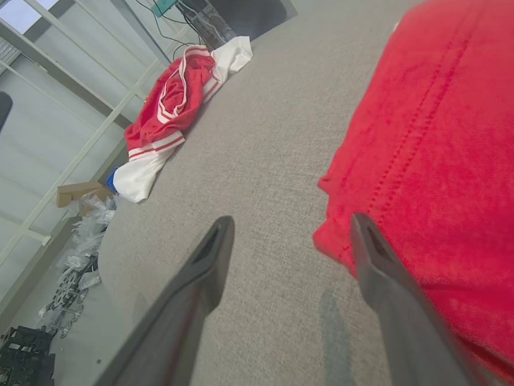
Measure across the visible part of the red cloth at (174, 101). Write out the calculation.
Physical span ≈ 17.4 cm
Endpoints: (142, 151), (207, 50)
Apparent span = √((207 − 142)² + (151 − 50)²) = 120 px
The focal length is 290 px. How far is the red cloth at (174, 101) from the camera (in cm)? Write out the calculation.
Distance = focal length × physical span ÷ apparent span = 290 × 17.4 ÷ 120 = 42.0 cm
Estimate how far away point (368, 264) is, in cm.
8.4
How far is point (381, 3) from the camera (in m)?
0.25
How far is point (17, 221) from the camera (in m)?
1.78
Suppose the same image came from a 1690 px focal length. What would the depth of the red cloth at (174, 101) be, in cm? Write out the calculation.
Distance = focal length × physical span ÷ apparent span = 1690 × 17.4 ÷ 120 = 245.0 cm
